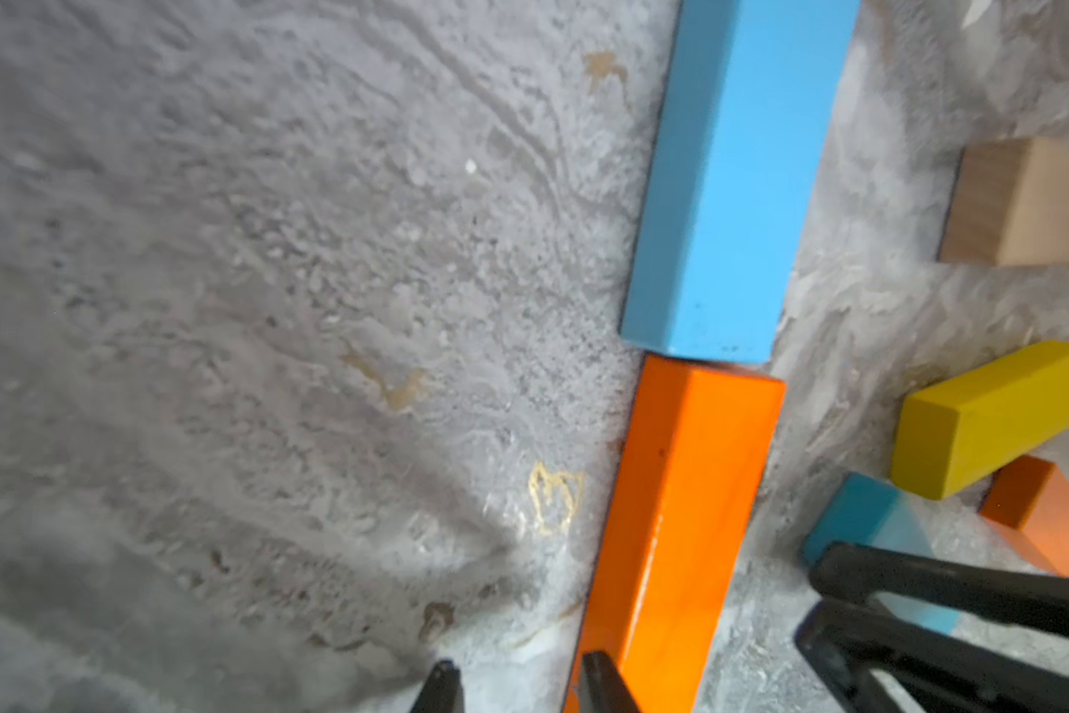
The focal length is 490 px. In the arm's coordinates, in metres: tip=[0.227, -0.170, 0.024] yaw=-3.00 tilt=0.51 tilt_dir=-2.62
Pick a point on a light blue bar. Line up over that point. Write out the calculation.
Light blue bar: pixel (770, 4)
Where the gripper would land: (498, 635)
Gap right in the image ≈ 0.042 m
Gap up in the image ≈ 0.108 m
Image right, in the arm's axes = (cos(yaw), sin(yaw)) = (cos(-3.00), sin(-3.00)) = (-0.990, -0.141)
Image up, in the arm's axes = (-sin(yaw), cos(yaw)) = (0.141, -0.990)
Move = gap right · image right + gap up · image up = 0.042 · (-0.990, -0.141) + 0.108 · (0.141, -0.990) = (-0.026, -0.113) m
Target = tip + move = (0.227, -0.170) + (-0.026, -0.113) = (0.201, -0.283) m
Length of the move = √((-0.026)² + (-0.113)²) = 0.116 m
Lined up before moving (within 0.02 m)? 0.116 ≥ 0.02, so no
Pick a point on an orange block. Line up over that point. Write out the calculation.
Orange block: pixel (707, 409)
Where the gripper would land: (498, 635)
Gap right in the image ≈ 0.038 m
Gap up in the image ≈ 0.046 m
Image right, in the arm's axes = (cos(yaw), sin(yaw)) = (cos(-3.00), sin(-3.00)) = (-0.990, -0.141)
Image up, in the arm's axes = (-sin(yaw), cos(yaw)) = (0.141, -0.990)
Move = gap right · image right + gap up · image up = 0.038 · (-0.990, -0.141) + 0.046 · (0.141, -0.990) = (-0.031, -0.051) m
Target = tip + move = (0.227, -0.170) + (-0.031, -0.051) = (0.196, -0.221) m
Length of the move = √((-0.031)² + (-0.051)²) = 0.060 m
Lined up before moving (within 0.02 m)? 0.060 ≥ 0.02, so no
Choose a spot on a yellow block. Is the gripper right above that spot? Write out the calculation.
Yellow block: pixel (980, 418)
Where the gripper would land: (498, 635)
Gap right in the image ≈ 0.149 m
Gap up in the image ≈ 0.027 m
Image right, in the arm's axes = (cos(yaw), sin(yaw)) = (cos(-3.00), sin(-3.00)) = (-0.990, -0.141)
Image up, in the arm's axes = (-sin(yaw), cos(yaw)) = (0.141, -0.990)
Move = gap right · image right + gap up · image up = 0.149 · (-0.990, -0.141) + 0.027 · (0.141, -0.990) = (-0.144, -0.048) m
Target = tip + move = (0.227, -0.170) + (-0.144, -0.048) = (0.083, -0.218) m
Length of the move = √((-0.144)² + (-0.048)²) = 0.152 m
Lined up (within 0.02 m)? 0.152 ≥ 0.02, so no
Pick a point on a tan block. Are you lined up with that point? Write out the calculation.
Tan block: pixel (1048, 199)
Where the gripper would land: (498, 635)
Gap right in the image ≈ 0.151 m
Gap up in the image ≈ 0.084 m
Image right, in the arm's axes = (cos(yaw), sin(yaw)) = (cos(-3.00), sin(-3.00)) = (-0.990, -0.141)
Image up, in the arm's axes = (-sin(yaw), cos(yaw)) = (0.141, -0.990)
Move = gap right · image right + gap up · image up = 0.151 · (-0.990, -0.141) + 0.084 · (0.141, -0.990) = (-0.138, -0.104) m
Target = tip + move = (0.227, -0.170) + (-0.138, -0.104) = (0.089, -0.274) m
Length of the move = √((-0.138)² + (-0.104)²) = 0.173 m
Lined up (within 0.02 m)? 0.173 ≥ 0.02, so no
